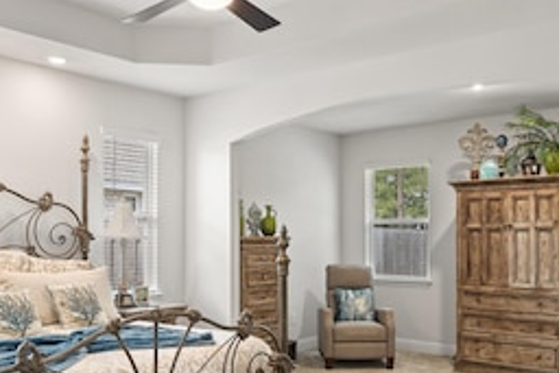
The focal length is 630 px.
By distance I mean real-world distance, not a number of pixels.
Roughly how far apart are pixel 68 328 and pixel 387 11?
117 inches

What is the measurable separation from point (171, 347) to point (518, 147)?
420 centimetres

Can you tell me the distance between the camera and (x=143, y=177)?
6.07 meters

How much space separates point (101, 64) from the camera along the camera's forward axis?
5261 millimetres

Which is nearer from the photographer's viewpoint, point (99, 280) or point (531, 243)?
point (99, 280)

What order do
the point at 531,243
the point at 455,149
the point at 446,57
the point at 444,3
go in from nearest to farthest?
the point at 444,3
the point at 446,57
the point at 531,243
the point at 455,149

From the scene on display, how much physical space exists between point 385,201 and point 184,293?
2.84 metres

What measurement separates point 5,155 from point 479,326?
460 cm

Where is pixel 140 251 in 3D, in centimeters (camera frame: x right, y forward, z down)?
(-133, 597, 64)

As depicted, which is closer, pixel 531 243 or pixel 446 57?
pixel 446 57

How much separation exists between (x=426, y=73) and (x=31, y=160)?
10.6ft

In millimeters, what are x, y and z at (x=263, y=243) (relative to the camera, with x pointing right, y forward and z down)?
(-171, 6416, 599)

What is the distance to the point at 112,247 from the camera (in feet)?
18.7

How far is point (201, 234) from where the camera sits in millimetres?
6248

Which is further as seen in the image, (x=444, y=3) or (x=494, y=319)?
(x=494, y=319)

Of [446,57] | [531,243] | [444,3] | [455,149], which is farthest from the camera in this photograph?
[455,149]

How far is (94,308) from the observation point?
418 cm

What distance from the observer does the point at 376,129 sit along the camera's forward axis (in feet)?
25.5

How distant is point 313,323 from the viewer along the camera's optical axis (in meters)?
7.65

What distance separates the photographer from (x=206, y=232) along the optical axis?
6.22 m

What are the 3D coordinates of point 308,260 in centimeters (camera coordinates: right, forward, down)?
(35, 757, 92)

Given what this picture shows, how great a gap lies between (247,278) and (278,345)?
2532 millimetres

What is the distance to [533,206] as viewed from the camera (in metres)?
5.92
